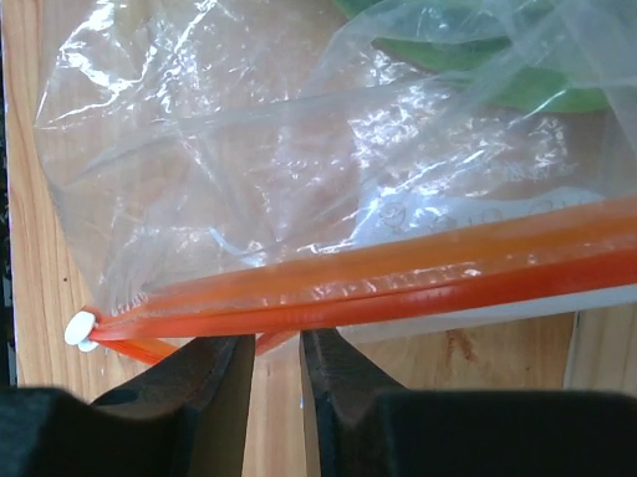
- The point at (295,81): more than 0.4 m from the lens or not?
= no
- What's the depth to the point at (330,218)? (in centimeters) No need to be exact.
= 19
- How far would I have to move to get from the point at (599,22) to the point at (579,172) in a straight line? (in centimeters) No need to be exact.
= 5
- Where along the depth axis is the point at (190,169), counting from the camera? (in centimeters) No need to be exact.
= 20
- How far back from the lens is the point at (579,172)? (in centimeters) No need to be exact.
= 18
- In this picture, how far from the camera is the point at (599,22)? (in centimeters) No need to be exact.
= 17
